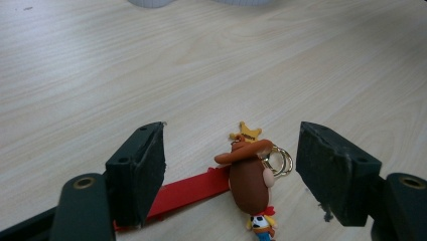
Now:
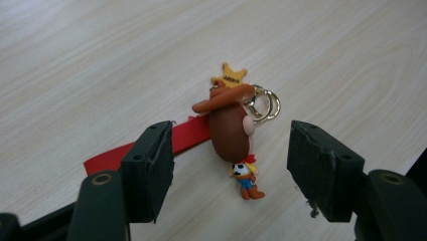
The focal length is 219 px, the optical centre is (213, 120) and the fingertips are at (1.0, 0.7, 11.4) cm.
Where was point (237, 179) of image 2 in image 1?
[255, 232]
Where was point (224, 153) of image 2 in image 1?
[244, 204]
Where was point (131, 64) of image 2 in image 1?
[159, 117]
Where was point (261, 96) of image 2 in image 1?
[274, 154]
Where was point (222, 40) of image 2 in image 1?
[239, 103]
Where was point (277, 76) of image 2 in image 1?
[288, 137]
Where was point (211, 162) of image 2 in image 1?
[229, 214]
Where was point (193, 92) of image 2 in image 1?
[213, 146]
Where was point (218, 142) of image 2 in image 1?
[237, 192]
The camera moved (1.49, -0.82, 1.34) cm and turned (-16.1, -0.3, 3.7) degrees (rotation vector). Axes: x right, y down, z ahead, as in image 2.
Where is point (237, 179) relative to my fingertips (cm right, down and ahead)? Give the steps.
In image 1: (255, 232)
Lens distortion: small
With the camera's turn undone = (255, 232) rotated by (16.1, 0.3, -3.7) degrees = (257, 160)
Shift in x = 257 - 237 = 20 px
Pixels from centre = 257 - 213 = 44 px
Depth = (focal length * move right - pixels from centre * move ahead) / shift = (219 * 1.49 - 44 * 1.34) / 20 = (326.31 - 58.96) / 20 = 267.35 / 20 = 13.4 cm
Right of the camera = (x - centre x) * depth / focal length = (237 - 213) * 13.4 / 219 = 1.5 cm
Down from the camera = (y - centre y) * depth / focal length = (179 - 120) * 13.4 / 219 = 3.6 cm
From the fingertips = (right, down, depth) - fingertips = (1.5, 3.6, 13.4) - (1.0, 0.7, 11.4) = (0.5, 2.9, 2.0) cm
Would closing now pinch that exact spot? no
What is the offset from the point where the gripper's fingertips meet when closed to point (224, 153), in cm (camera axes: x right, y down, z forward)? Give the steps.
In image 1: (244, 204)
Lens distortion: small
With the camera's turn undone = (244, 204) rotated by (16.1, 0.3, -3.7) degrees = (246, 137)
Shift in x = 246 - 224 = 22 px
Pixels from centre = 246 - 213 = 33 px
Depth = (focal length * move right - pixels from centre * move ahead) / shift = (219 * 1.49 - 33 * 1.34) / 22 = (326.31 - 44.22) / 22 = 282.09 / 22 = 12.8 cm
Right of the camera = (x - centre x) * depth / focal length = (224 - 213) * 12.8 / 219 = 0.6 cm
Down from the camera = (y - centre y) * depth / focal length = (153 - 120) * 12.8 / 219 = 1.9 cm
From the fingertips = (right, down, depth) - fingertips = (0.6, 1.9, 12.8) - (1.0, 0.7, 11.4) = (-0.4, 1.2, 1.4) cm
Would closing now pinch that exact spot? maybe
